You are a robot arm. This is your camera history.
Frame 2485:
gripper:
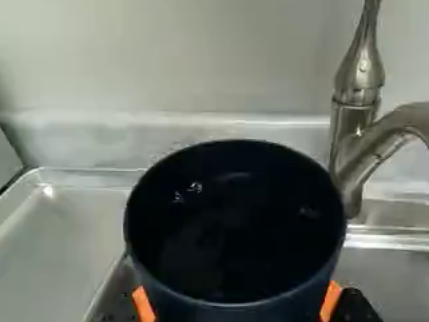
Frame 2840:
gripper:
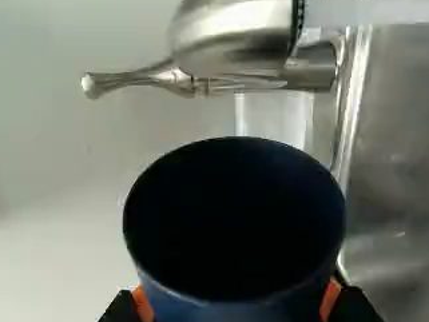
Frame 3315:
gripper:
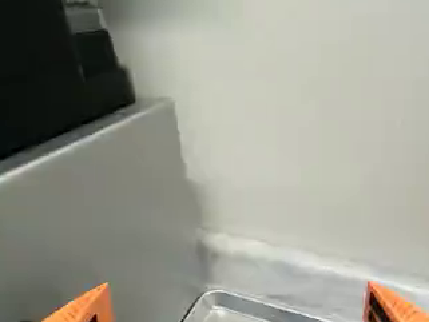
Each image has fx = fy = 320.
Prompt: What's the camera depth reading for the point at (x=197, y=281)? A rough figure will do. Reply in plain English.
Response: It's about 46 cm away.

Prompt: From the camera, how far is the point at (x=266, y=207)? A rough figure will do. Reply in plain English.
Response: That's 45 cm.

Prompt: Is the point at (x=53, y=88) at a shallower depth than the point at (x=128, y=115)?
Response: Yes

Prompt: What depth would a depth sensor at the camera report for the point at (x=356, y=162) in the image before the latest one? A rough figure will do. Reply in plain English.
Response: Looks like 38 cm.

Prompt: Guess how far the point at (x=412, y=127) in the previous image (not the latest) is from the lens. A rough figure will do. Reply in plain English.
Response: Estimated at 38 cm.

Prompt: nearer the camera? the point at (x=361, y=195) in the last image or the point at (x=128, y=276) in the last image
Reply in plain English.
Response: The point at (x=128, y=276) in the last image, it seems.

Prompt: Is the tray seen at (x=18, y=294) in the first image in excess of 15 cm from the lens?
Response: Yes

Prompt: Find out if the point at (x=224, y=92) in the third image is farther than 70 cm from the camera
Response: No

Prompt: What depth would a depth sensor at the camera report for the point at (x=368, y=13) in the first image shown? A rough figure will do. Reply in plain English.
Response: 29 cm from the camera.

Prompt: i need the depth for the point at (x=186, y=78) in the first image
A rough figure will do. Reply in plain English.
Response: That's 47 cm.

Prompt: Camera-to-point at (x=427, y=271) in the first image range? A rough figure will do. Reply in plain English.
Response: Close to 36 cm.

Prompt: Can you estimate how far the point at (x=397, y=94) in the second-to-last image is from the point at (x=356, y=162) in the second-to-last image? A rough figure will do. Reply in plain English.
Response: roughly 8 cm

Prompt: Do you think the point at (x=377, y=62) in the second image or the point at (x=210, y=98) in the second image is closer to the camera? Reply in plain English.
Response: The point at (x=377, y=62) in the second image is in front.

